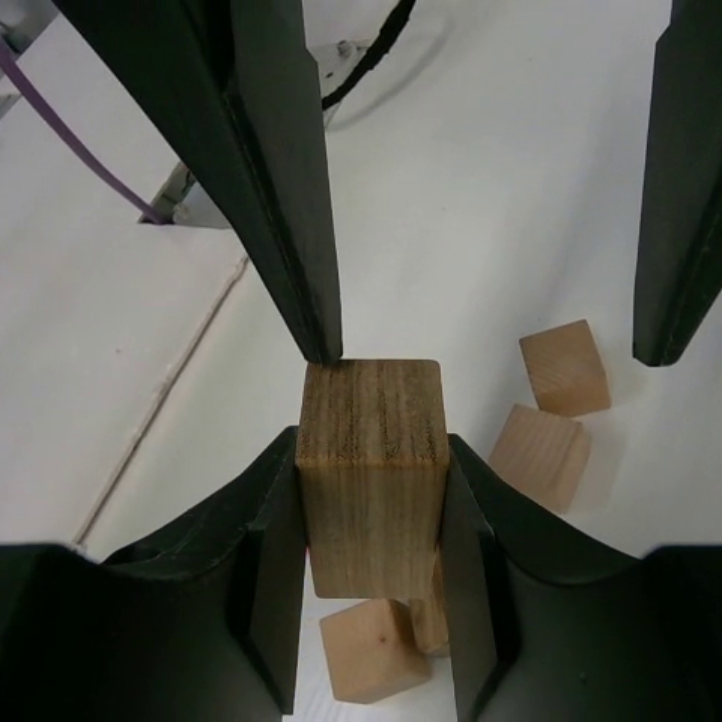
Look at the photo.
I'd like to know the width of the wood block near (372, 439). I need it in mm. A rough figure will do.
28 mm
